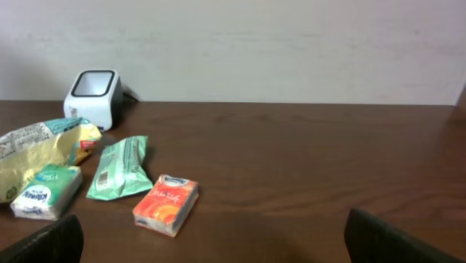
If I poke the orange-red packet at <161, 211> on its right side, will it slide toward the centre of the photo?
=> no
If x were measured rightward from the left edge, which of the orange-red packet at <161, 211> and the image centre would have the higher x, the object or the centre?
=> the centre
